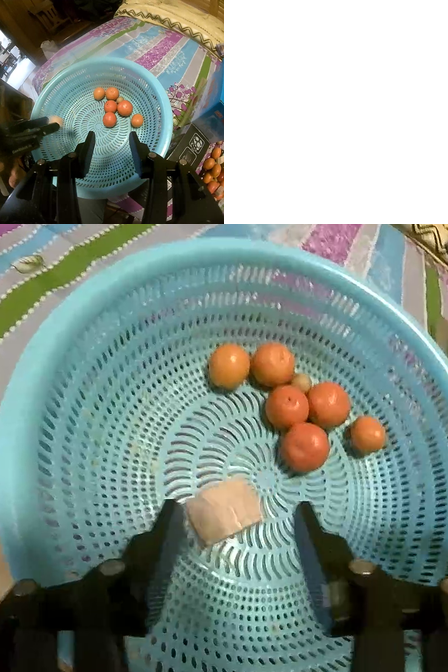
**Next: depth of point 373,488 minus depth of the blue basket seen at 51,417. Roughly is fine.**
From the camera, point 373,488 is more distant than the blue basket seen at 51,417 by 5 inches.

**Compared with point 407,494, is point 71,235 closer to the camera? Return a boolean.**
false

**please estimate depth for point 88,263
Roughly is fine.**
The distance between the camera and point 88,263 comes out to 11 inches.

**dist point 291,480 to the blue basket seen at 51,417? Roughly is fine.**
Point 291,480 and the blue basket seen at 51,417 are 8 inches apart.

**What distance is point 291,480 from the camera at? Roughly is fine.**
The camera is separated from point 291,480 by 11 inches.

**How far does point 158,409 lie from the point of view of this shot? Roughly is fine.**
Point 158,409 has a depth from the camera of 10 inches.

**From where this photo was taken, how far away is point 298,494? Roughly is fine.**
The camera sees point 298,494 at a depth of 10 inches.

